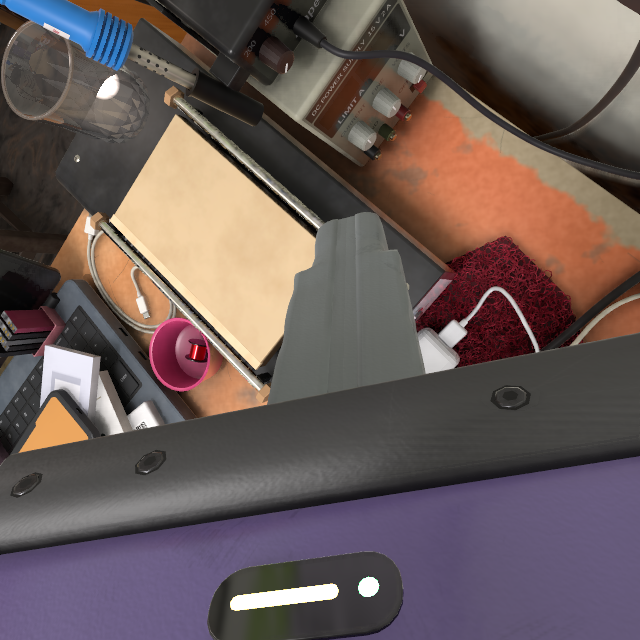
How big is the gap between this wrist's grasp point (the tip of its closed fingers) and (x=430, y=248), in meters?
0.282

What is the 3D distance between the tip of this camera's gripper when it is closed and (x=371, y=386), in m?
0.112

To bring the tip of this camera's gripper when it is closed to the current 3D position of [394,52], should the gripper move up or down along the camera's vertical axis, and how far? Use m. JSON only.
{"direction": "up", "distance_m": 0.132}

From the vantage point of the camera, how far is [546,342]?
417 millimetres

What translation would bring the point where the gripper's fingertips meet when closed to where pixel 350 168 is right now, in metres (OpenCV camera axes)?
(0.015, -0.111, 0.291)

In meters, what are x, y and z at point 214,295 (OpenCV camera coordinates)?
(-0.083, -0.019, 0.418)

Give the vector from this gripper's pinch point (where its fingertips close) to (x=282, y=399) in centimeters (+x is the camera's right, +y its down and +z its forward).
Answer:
(-1.9, 4.0, -8.5)

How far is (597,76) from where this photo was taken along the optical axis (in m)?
0.394

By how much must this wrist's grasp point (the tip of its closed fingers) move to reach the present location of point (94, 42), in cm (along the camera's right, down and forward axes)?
(-12.8, -11.7, 8.7)

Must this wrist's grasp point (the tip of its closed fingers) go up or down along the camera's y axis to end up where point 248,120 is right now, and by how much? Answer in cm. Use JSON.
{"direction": "up", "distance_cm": 10.0}

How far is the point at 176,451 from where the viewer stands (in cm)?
7.7

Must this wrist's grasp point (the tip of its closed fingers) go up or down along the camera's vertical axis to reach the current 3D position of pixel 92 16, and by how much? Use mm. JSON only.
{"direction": "up", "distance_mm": 130}

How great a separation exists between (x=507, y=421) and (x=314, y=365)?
0.155 feet

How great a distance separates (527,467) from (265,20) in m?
0.302

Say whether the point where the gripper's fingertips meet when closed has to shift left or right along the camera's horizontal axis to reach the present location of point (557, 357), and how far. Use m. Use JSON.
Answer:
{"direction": "right", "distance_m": 0.020}

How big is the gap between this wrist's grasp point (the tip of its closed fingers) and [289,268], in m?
0.212

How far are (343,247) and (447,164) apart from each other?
323 mm

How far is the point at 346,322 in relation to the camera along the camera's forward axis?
117mm

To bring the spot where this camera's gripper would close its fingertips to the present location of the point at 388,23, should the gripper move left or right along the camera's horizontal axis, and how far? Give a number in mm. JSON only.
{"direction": "right", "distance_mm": 31}

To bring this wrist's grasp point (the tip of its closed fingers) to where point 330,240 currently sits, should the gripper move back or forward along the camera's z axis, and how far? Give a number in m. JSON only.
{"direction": "back", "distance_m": 0.022}
